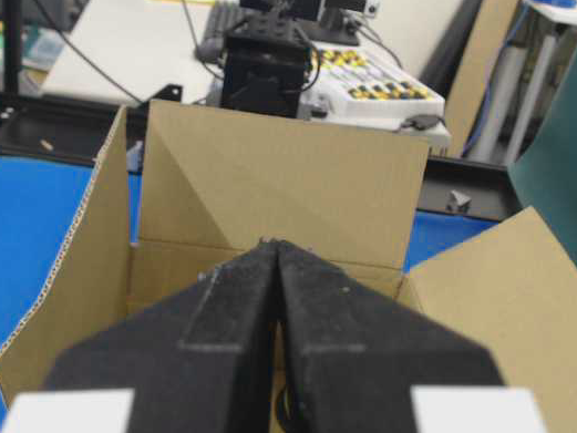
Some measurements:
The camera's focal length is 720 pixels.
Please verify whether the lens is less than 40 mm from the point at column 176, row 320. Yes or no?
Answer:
no
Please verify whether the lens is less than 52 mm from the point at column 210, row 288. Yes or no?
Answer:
no
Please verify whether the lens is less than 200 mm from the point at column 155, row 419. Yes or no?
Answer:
yes
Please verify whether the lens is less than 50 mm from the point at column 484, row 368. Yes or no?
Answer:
no
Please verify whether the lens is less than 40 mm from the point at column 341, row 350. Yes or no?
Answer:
no
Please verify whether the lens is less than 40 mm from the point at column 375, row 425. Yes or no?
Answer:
no
